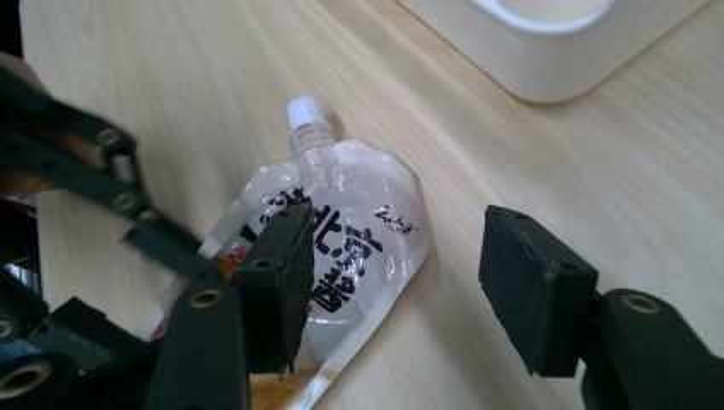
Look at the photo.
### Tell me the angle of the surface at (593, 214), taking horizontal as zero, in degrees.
0

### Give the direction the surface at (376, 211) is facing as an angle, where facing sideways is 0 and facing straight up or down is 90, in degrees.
83

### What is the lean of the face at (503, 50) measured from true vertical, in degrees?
10

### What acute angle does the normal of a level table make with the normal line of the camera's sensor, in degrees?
29

